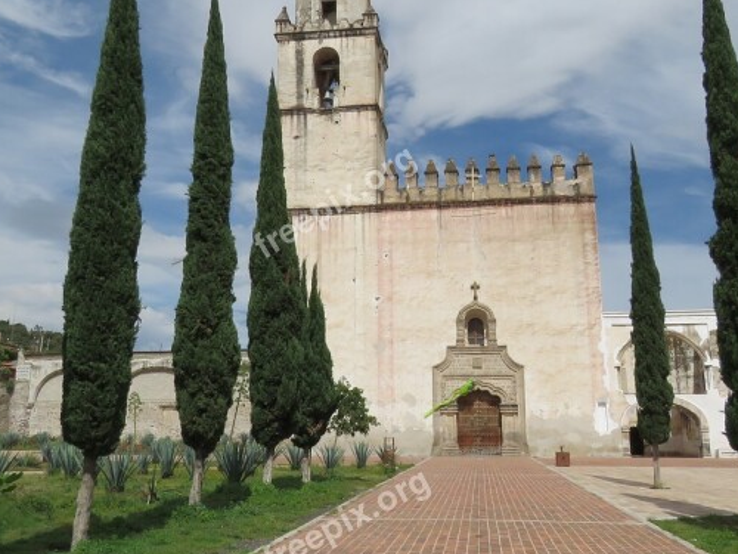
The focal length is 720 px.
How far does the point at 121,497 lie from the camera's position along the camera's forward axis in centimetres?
1230

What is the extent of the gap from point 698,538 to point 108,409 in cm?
741

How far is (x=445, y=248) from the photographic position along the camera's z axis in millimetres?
28149

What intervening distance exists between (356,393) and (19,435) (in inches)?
678

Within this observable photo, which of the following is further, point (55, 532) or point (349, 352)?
point (349, 352)

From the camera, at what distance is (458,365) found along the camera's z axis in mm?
27172

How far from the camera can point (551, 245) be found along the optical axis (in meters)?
27.4

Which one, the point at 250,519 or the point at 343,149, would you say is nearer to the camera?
the point at 250,519

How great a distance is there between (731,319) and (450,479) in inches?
358

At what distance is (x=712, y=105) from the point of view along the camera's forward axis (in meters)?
10.7

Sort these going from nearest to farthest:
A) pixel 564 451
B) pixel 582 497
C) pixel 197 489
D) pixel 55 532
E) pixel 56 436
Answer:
1. pixel 55 532
2. pixel 197 489
3. pixel 582 497
4. pixel 564 451
5. pixel 56 436

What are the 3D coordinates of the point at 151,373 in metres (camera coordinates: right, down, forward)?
(-9.91, 4.36, 33.29)

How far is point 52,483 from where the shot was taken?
1432 cm

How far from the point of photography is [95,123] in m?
9.21

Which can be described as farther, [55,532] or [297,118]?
[297,118]

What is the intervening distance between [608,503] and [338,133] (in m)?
19.7

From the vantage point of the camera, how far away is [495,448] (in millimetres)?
26613

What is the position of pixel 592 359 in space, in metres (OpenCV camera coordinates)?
(8.14, 3.00, 26.35)

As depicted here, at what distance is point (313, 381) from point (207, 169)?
6745 mm

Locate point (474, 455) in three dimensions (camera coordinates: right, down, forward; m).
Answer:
(3.81, 6.43, 26.27)

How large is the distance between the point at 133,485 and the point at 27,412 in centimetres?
2306

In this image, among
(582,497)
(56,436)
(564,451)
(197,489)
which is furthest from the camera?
(56,436)

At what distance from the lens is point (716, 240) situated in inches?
405
